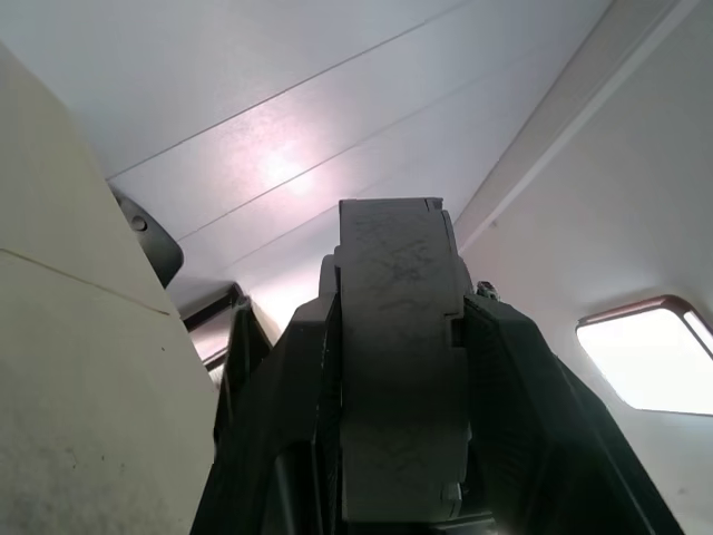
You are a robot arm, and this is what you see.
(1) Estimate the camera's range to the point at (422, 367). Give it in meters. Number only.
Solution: 0.089
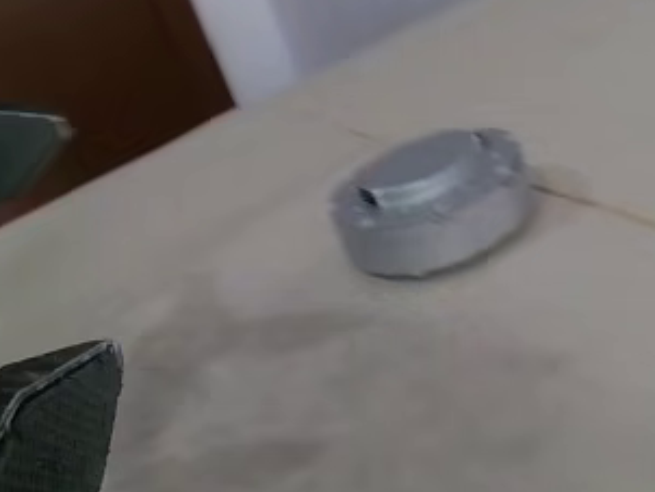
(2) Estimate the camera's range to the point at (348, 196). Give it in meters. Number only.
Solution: 0.396
